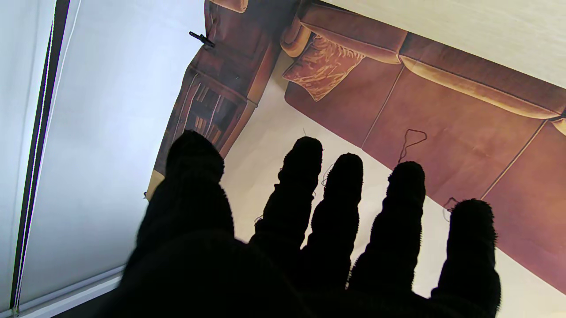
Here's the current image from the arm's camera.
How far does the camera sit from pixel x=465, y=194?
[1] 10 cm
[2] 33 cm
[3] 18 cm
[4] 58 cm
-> 4
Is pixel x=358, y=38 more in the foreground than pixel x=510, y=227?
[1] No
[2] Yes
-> 1
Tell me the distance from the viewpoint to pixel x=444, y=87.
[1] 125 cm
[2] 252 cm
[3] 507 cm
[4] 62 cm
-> 4
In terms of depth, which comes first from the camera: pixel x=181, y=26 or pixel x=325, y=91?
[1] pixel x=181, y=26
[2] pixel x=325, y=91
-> 2
